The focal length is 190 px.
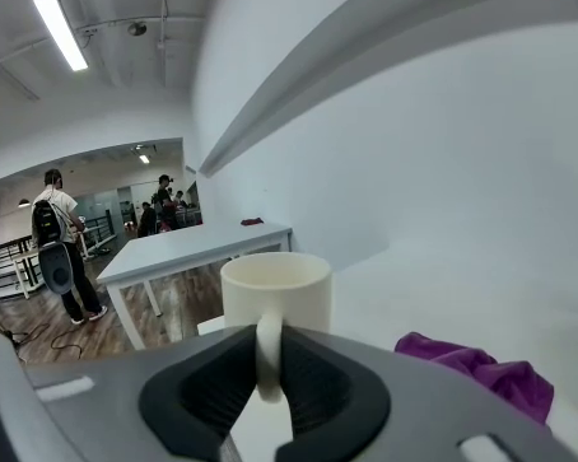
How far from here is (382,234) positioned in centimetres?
60.2

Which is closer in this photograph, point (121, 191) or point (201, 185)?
point (201, 185)

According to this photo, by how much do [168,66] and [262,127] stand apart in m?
2.42

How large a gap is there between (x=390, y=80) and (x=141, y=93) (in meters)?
3.57

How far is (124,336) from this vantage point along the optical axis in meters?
1.11

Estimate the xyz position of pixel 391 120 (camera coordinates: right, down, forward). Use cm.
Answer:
(30.4, -32.1, 48.9)

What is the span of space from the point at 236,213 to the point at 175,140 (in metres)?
2.02

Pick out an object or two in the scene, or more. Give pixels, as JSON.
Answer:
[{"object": "cup", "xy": [275, 283]}]

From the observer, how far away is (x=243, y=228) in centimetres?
120.8

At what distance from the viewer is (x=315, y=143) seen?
0.78m

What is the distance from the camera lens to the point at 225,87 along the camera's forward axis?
3.656ft

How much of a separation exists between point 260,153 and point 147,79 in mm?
2968

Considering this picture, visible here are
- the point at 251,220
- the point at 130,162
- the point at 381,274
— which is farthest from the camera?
the point at 130,162

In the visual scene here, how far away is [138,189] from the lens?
3.45m

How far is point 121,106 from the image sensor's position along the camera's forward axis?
2.02 meters

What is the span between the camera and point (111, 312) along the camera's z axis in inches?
55.52

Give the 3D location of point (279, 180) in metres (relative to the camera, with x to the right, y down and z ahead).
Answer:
(-0.053, -0.293, 1.082)
